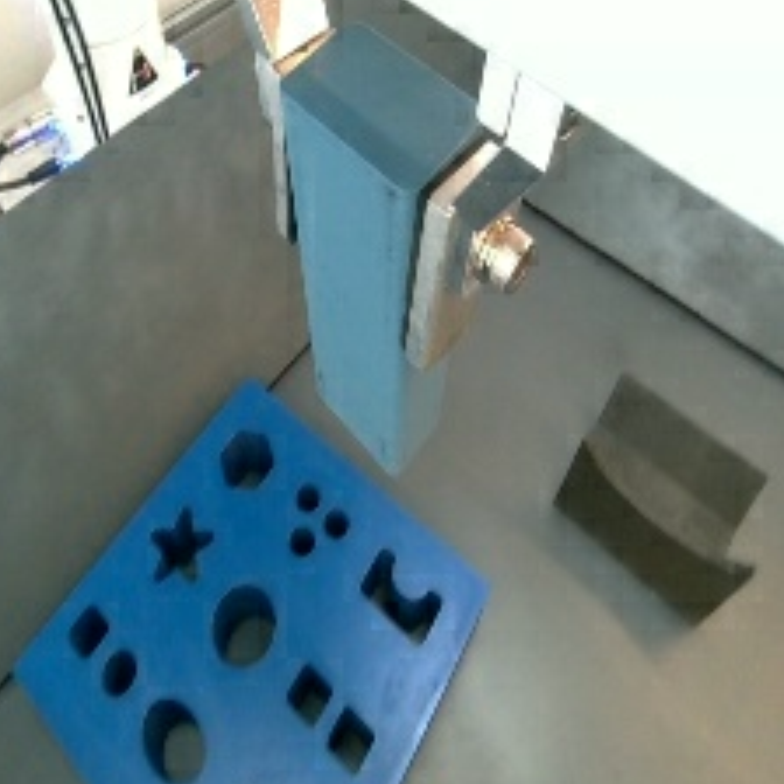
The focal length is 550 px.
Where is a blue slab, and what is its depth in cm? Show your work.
Pixel: (365, 617)
Edges: (114, 542), (397, 782)
Apparent size = √((397 - 114)² + (782 - 542)²) = 371 px
Actual size ≈ 22.4 cm
Depth = focal length × actual size / apparent size = 550 × 22.4 / 371 = 33.2 cm
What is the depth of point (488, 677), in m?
0.389
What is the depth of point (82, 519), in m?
0.420
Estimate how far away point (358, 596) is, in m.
0.368
